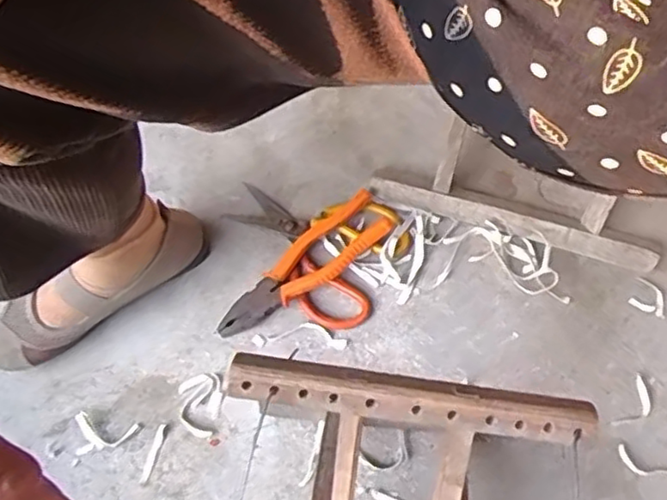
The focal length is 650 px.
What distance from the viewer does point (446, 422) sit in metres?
0.434

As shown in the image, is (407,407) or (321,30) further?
(407,407)

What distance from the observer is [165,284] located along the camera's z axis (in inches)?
26.27

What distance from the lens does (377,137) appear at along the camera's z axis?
2.338 ft

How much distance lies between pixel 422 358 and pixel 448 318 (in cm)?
4.8

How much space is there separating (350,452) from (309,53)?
26.8cm

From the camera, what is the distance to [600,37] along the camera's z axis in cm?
23.1

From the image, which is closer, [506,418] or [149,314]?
[506,418]

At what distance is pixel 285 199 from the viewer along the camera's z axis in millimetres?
695

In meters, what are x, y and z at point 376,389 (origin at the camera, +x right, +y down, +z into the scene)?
(0.029, 0.094, 0.438)

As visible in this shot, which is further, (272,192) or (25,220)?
(272,192)

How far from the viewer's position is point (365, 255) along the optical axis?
656 mm

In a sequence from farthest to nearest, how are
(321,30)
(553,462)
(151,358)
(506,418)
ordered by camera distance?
(151,358)
(553,462)
(506,418)
(321,30)

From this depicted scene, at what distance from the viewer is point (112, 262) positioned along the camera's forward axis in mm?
563

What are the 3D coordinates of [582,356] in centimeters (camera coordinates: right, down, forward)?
(23.9, 10.3, 61.9)

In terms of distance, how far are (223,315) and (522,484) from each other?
0.325m

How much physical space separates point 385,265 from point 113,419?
11.85 inches

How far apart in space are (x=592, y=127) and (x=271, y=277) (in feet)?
1.408

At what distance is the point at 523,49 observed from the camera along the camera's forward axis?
0.247m

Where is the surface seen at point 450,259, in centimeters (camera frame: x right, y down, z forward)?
(11.9, 0.9, 65.5)

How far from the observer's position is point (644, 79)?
0.762ft

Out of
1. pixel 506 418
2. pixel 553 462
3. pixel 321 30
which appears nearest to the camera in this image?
pixel 321 30

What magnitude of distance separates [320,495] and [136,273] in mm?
252
